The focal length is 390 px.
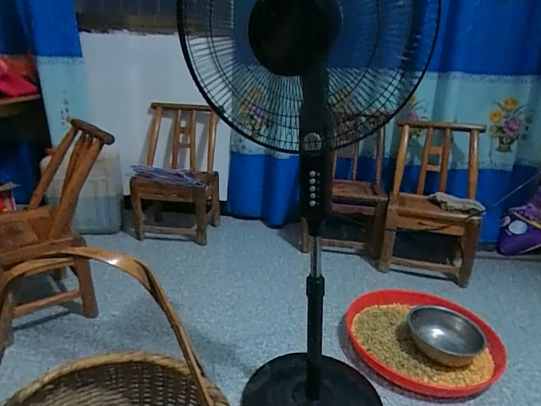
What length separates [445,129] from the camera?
5.368 ft

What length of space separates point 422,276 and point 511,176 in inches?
26.06

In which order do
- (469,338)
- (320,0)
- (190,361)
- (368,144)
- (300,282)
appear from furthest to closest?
(368,144)
(300,282)
(469,338)
(320,0)
(190,361)

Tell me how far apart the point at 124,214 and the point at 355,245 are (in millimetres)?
1130

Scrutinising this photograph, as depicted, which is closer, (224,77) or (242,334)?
(224,77)

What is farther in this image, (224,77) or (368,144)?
(368,144)

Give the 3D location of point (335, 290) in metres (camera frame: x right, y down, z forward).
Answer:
(0.250, 0.334, 1.496)

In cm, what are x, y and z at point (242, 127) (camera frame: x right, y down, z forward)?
(-5.4, -14.5, 75.1)

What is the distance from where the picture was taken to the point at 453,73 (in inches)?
63.22

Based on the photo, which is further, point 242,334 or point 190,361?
point 242,334

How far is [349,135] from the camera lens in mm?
714

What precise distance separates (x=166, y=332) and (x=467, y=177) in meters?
1.400

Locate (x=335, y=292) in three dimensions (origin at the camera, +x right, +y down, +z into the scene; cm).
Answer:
(24.8, 34.1, 148.2)

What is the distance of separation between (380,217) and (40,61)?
1483 mm

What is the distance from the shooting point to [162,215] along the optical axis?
205.0cm

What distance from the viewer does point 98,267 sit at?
1439 mm

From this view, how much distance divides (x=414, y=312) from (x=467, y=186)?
78.7 centimetres

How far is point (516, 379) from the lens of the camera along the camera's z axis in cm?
110.7

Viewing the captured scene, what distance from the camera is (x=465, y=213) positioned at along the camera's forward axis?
1494 mm

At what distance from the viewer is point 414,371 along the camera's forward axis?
1096mm

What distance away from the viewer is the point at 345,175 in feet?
6.199

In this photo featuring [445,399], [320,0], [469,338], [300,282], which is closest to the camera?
[320,0]

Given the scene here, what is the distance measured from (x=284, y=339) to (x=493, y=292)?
2.854 feet
